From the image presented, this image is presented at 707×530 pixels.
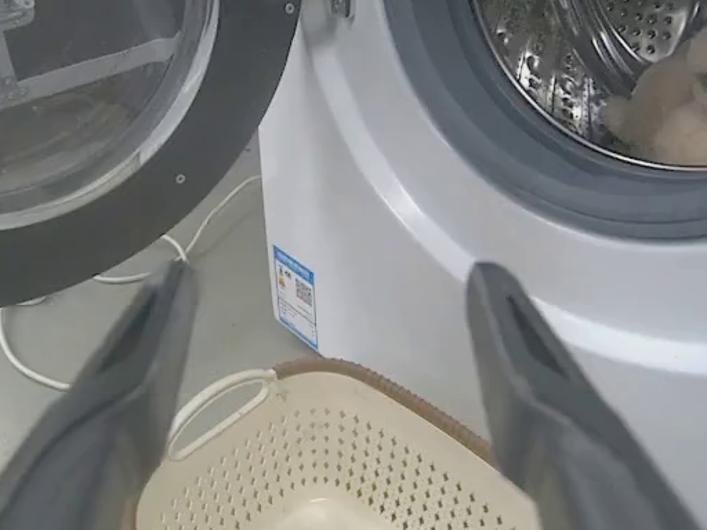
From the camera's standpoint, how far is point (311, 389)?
1.916ft

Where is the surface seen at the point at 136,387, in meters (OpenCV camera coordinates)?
(-0.027, 0.015, 0.083)

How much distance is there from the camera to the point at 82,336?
825mm

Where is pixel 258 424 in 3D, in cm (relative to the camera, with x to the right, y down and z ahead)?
(-8.1, 13.5, 57.1)

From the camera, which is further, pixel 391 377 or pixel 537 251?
pixel 391 377

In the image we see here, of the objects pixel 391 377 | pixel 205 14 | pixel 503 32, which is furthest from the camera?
pixel 391 377

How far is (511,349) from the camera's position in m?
0.092

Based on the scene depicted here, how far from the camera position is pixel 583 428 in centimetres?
8.0

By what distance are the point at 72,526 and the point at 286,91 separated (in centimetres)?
56.7

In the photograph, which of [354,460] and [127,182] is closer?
[127,182]

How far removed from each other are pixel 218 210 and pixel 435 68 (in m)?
0.642

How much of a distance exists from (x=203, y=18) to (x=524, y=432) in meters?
0.435

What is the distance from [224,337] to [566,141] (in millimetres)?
475

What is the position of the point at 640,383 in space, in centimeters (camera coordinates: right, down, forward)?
(18.4, 7.6, 44.7)

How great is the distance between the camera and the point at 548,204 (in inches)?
18.40

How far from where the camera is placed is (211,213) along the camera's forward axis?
105.9cm

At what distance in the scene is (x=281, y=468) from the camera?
61.1 cm

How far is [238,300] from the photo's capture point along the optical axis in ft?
2.886

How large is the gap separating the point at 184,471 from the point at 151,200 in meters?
0.212

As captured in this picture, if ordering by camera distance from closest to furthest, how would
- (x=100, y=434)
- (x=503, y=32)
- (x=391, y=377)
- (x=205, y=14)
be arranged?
1. (x=100, y=434)
2. (x=205, y=14)
3. (x=503, y=32)
4. (x=391, y=377)

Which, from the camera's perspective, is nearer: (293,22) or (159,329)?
(159,329)

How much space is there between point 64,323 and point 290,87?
467 mm

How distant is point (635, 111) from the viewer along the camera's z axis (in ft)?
2.131
